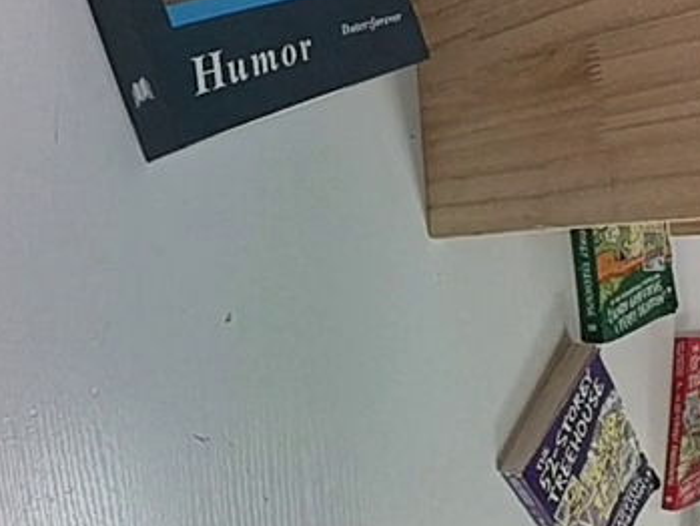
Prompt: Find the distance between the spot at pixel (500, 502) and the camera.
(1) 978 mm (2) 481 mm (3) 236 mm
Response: 2

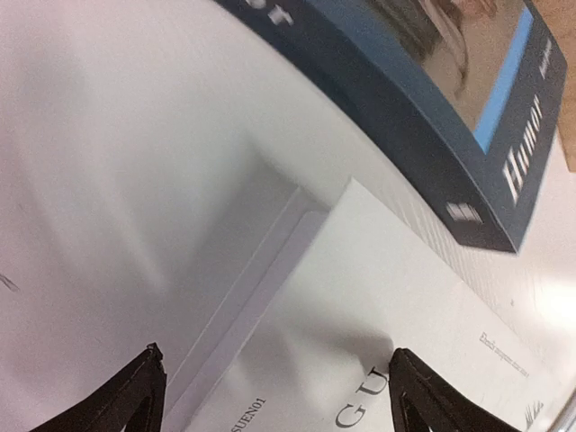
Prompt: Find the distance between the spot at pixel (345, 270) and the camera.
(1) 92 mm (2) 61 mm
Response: 1

